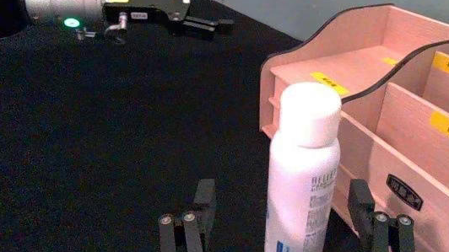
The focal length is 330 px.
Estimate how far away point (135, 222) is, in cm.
28.0
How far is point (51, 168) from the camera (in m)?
0.33
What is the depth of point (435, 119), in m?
0.26
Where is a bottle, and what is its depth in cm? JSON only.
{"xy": [305, 149], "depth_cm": 18.9}
